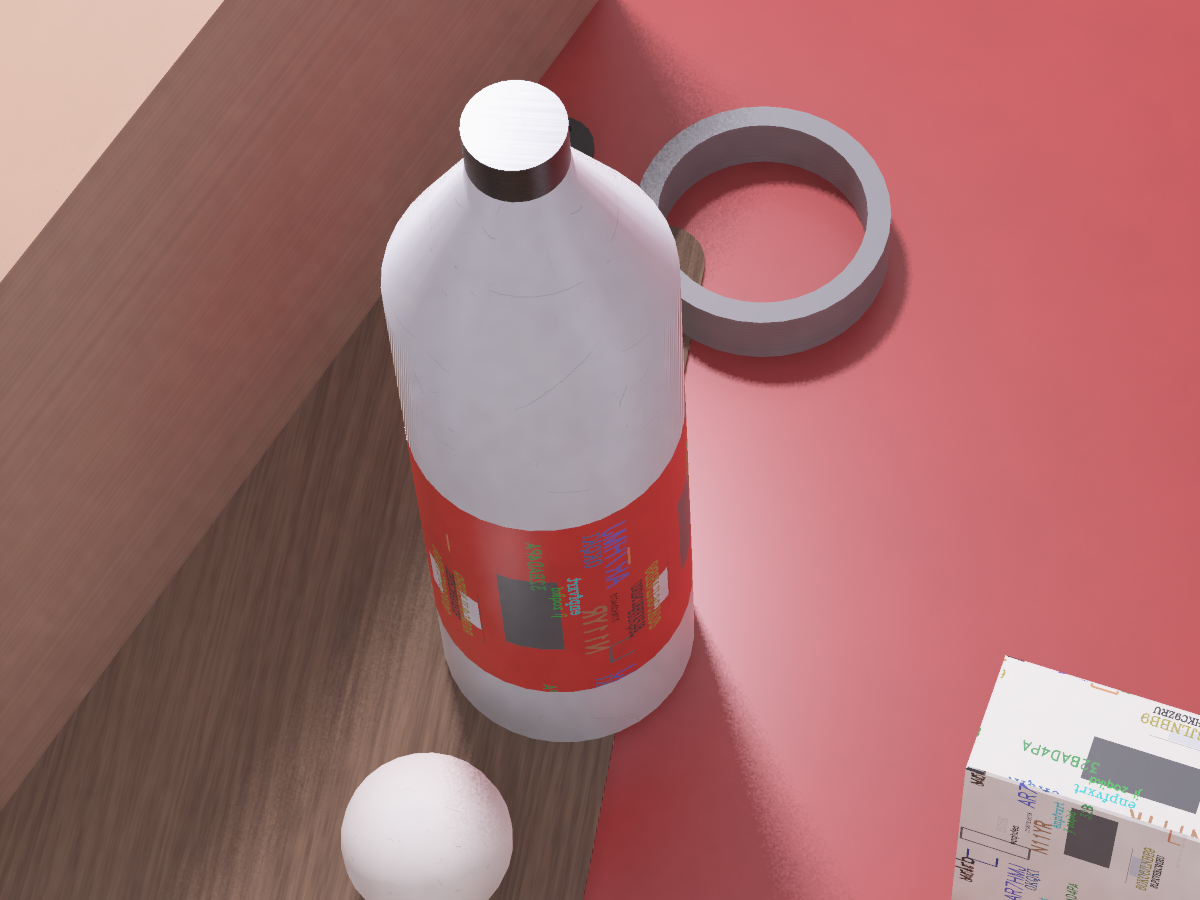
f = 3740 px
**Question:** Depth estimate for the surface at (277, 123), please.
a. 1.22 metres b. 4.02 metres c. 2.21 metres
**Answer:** a. 1.22 metres

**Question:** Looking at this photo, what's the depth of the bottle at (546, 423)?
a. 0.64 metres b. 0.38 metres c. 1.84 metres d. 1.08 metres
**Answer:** d. 1.08 metres

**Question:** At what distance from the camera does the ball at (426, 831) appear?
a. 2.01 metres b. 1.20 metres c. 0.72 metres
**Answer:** b. 1.20 metres

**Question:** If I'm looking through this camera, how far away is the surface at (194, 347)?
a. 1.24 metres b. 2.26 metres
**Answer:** a. 1.24 metres

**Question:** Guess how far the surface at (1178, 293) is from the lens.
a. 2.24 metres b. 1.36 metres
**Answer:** b. 1.36 metres

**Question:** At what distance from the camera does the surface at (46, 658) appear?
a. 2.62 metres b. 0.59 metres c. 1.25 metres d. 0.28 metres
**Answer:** c. 1.25 metres

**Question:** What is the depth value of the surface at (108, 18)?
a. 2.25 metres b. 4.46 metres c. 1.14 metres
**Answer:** c. 1.14 metres

